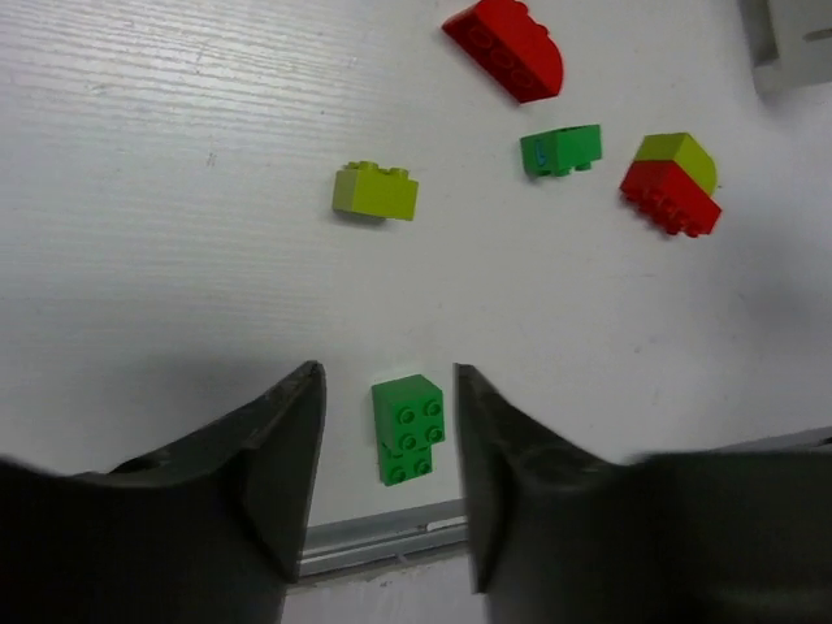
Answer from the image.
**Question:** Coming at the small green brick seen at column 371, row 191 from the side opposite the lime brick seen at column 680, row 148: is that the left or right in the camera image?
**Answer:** left

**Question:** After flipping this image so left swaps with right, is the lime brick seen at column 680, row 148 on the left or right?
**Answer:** left

